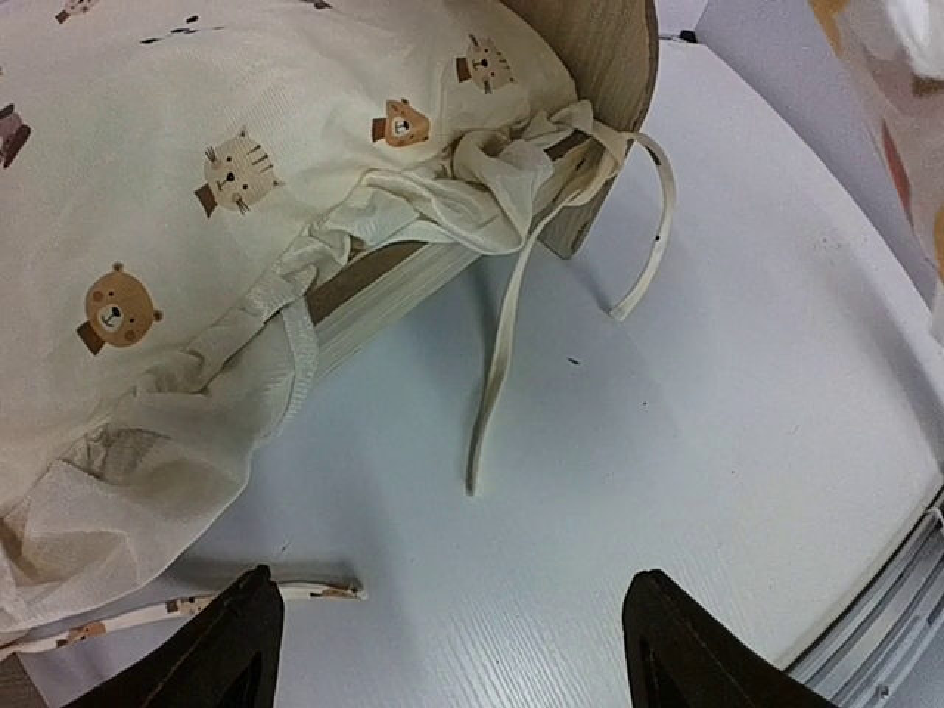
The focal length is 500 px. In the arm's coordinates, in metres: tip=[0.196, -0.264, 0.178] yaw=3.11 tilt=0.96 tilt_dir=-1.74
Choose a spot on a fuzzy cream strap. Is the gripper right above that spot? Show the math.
Fuzzy cream strap: at (575, 198)
Spot straight below the gripper: (395, 600)
Error right in the image ≈ 0.091 m
Error up in the image ≈ 0.220 m
Image right, in the arm's axes = (cos(yaw), sin(yaw)) = (cos(3.11), sin(3.11)) = (-1.000, 0.032)
Image up, in the arm's axes = (-sin(yaw), cos(yaw)) = (-0.032, -1.000)
Move = error right · image right + error up · image up = 0.091 · (-1.000, 0.032) + 0.220 · (-0.032, -1.000) = (-0.098, -0.217) m
Goal = tip + move = (0.196, -0.264) + (-0.098, -0.217) = (0.098, -0.481) m
Length of the move = √((-0.098)² + (-0.217)²) = 0.238 m
Lined up (within 0.02 m)? 0.238 ≥ 0.02, so no
